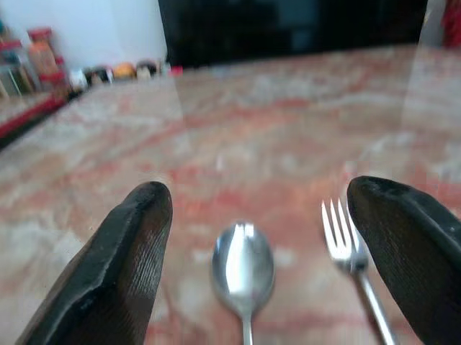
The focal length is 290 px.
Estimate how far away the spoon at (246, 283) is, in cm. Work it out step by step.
Real size ≈ 3.8 cm
Opposite edges: (212, 283), (274, 283)
Size in pixels = 274 − 212 = 62 px
Distance = focal length × real size ÷ size in pixels = 290 × 3.8 ÷ 62 = 17.8 cm
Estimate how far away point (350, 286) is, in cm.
17.6
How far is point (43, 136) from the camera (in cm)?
49.8
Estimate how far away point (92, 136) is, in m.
0.466
